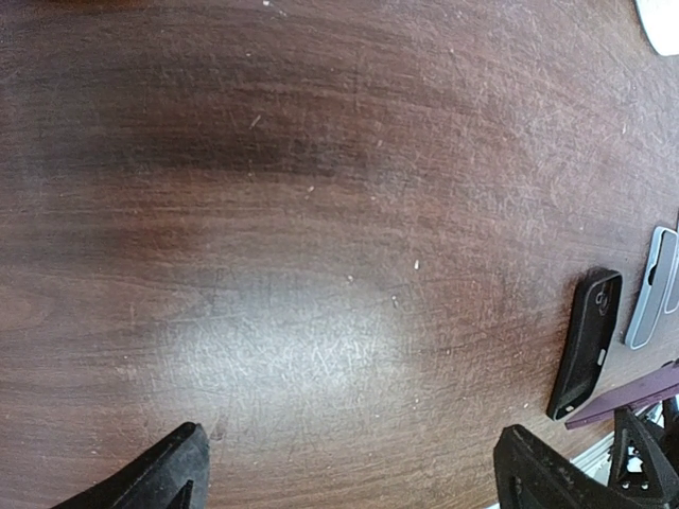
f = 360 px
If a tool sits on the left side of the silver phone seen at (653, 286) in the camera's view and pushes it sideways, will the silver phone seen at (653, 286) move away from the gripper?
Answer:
yes
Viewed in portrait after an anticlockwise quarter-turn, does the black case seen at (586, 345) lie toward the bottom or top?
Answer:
top
